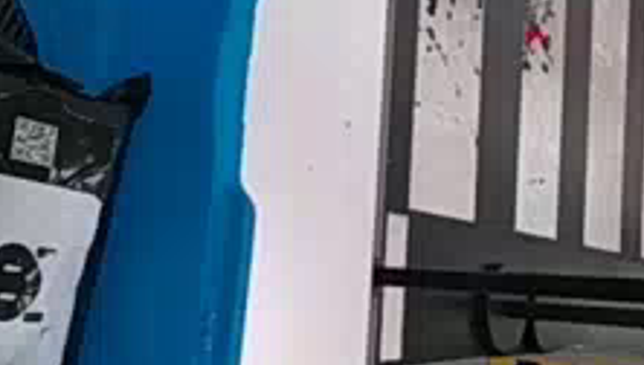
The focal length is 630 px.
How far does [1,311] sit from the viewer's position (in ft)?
0.620

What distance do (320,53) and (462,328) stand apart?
6.106 ft

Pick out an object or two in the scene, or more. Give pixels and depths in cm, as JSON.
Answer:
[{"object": "package", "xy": [4, 134], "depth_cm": 19.0}]

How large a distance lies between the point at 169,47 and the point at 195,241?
7.6cm

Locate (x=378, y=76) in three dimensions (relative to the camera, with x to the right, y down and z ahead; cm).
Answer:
(3.5, -6.7, 41.9)

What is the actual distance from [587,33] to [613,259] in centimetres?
114.1

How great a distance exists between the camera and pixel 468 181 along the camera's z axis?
214.4 centimetres

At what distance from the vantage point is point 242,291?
21.8 centimetres

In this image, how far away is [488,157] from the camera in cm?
226.0

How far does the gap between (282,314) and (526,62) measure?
7.811 ft

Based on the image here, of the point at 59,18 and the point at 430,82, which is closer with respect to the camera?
the point at 59,18

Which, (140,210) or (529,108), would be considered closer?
(140,210)

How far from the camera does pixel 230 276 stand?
0.713 ft

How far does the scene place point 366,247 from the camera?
402mm

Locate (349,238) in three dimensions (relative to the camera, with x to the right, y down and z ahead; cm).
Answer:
(1.6, 3.5, 38.8)

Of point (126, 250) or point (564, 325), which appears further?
point (564, 325)

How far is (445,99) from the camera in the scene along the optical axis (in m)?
2.045

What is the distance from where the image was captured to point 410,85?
6.198ft
